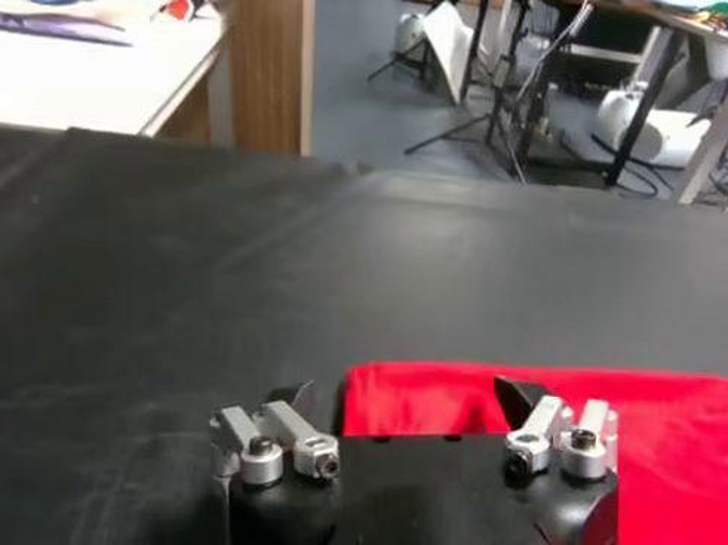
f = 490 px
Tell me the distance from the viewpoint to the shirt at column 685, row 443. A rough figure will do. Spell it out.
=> Twenty-one centimetres
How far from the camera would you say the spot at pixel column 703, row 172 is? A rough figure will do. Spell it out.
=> One hundred forty-nine centimetres
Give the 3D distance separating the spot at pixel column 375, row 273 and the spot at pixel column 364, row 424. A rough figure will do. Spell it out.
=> Ten centimetres
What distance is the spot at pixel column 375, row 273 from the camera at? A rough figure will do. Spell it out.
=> Twenty-nine centimetres
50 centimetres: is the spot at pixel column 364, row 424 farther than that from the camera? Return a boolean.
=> False
